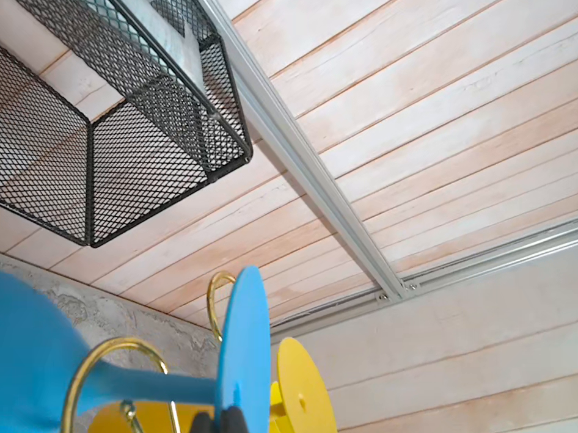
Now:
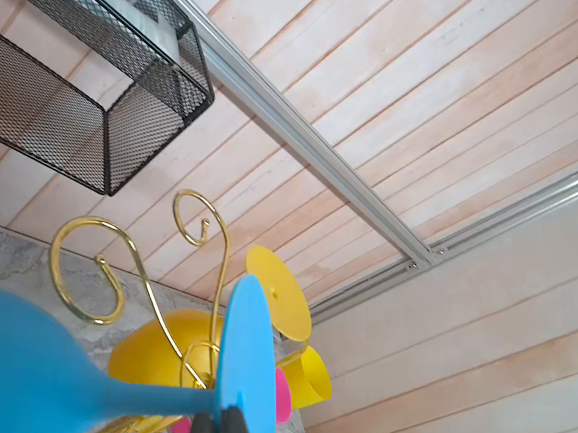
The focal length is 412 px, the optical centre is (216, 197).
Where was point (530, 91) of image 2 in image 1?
[538, 148]
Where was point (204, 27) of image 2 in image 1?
[230, 39]
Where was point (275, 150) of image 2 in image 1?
[273, 176]
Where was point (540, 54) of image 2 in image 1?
[560, 114]
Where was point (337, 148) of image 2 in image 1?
[339, 181]
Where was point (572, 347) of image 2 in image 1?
[529, 399]
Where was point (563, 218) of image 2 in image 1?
[535, 270]
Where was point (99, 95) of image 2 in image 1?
[80, 98]
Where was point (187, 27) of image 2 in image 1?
[212, 41]
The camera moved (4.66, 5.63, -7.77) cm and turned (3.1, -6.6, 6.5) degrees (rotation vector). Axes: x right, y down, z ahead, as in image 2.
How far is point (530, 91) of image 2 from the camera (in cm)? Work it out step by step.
Match in image 1: (538, 148)
Lens distortion: small, but non-square pixels can throw off triangulation
Estimated depth ≈ 60.7 cm
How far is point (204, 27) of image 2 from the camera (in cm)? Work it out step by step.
Match in image 1: (230, 39)
Lens distortion: small, but non-square pixels can throw off triangulation
Estimated depth ≈ 39.0 cm
